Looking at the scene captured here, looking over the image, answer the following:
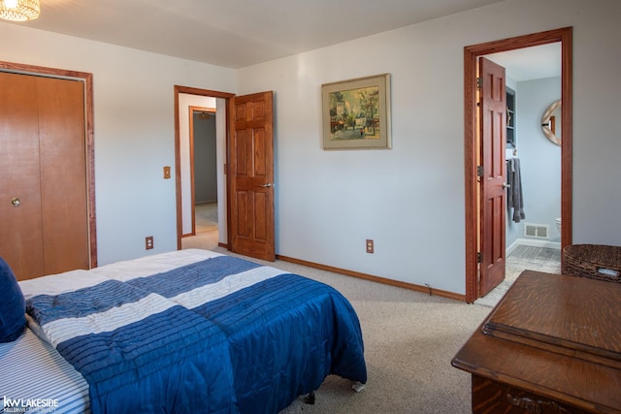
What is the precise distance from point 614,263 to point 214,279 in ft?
6.46

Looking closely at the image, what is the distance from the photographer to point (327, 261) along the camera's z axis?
171 inches

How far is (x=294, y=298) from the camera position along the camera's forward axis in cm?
184

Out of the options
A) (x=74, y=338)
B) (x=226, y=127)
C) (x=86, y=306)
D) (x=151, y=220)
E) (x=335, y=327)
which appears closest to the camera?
(x=74, y=338)

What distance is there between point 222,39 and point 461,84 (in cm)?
221

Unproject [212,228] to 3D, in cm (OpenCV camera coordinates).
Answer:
(-175, 38, 715)

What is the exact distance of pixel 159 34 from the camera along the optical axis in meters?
3.65

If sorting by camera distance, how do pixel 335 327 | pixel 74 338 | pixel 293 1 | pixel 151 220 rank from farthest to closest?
pixel 151 220 → pixel 293 1 → pixel 335 327 → pixel 74 338

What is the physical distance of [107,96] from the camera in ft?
12.9

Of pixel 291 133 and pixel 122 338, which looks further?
pixel 291 133

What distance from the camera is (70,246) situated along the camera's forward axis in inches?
149

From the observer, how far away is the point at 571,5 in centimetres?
272

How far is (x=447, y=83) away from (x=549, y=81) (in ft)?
9.66

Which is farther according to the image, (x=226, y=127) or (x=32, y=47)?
(x=226, y=127)

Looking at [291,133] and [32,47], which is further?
[291,133]

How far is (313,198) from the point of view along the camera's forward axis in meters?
4.43

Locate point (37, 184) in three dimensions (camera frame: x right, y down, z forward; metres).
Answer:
(-2.42, -0.20, 3.56)

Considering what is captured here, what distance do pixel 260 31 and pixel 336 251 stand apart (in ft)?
7.43

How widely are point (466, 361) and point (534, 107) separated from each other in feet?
18.7

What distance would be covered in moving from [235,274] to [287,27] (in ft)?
7.79

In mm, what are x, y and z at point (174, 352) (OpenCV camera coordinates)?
(-453, 483, 1337)

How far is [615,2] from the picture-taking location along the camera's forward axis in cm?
257

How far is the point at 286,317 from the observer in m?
1.72
